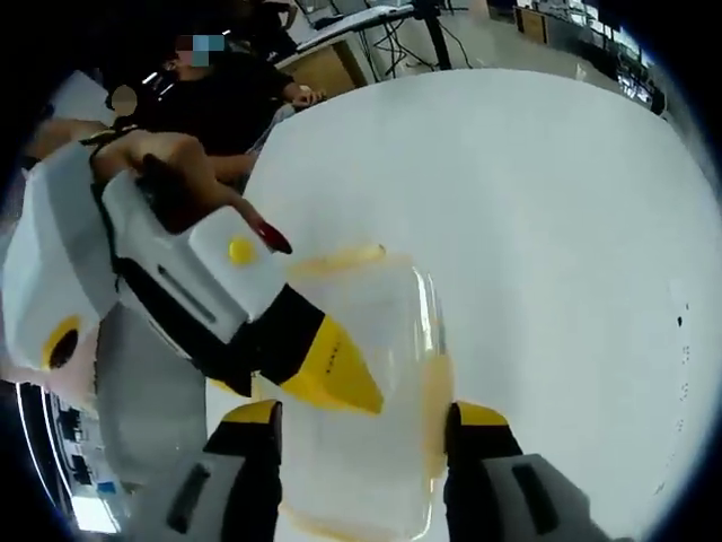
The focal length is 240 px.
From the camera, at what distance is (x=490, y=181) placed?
19.4cm

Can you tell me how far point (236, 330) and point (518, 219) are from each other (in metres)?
0.222

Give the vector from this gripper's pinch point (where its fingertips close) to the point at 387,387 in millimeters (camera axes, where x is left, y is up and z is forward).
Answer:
(-8, -22, 48)

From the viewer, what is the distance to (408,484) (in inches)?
5.57

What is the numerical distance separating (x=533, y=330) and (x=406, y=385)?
0.108 metres

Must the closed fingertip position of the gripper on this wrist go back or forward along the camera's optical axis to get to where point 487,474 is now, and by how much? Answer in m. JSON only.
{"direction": "back", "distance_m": 0.082}

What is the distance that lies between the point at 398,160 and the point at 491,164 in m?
0.105

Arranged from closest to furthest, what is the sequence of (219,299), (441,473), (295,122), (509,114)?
(219,299) < (441,473) < (509,114) < (295,122)

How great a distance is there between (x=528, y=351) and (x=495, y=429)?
0.336ft

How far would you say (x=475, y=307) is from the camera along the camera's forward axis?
169 mm

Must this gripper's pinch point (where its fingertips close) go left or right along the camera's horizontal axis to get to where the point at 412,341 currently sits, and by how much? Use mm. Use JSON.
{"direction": "right", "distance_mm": 28}

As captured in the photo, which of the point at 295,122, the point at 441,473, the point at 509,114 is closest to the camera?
the point at 441,473

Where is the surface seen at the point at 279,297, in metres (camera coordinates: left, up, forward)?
(0.027, -0.003, 0.075)

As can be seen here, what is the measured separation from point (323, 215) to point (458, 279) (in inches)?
6.44

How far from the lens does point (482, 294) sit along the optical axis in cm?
17.0

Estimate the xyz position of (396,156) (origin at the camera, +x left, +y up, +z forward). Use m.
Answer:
(-0.040, 0.157, 0.247)

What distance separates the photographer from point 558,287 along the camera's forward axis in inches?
5.69

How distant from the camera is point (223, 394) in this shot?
239 millimetres

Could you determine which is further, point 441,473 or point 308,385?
point 441,473

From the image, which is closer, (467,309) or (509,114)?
(467,309)

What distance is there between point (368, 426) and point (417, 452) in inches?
1.82

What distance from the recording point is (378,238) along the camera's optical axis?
8.69 inches

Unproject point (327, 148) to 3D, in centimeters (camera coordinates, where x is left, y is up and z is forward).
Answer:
(5.1, 20.8, 30.4)

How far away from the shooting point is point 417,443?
153 mm

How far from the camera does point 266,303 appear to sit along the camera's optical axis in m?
0.065

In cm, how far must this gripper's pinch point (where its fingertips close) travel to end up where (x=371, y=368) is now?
5.9

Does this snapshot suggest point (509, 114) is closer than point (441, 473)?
No
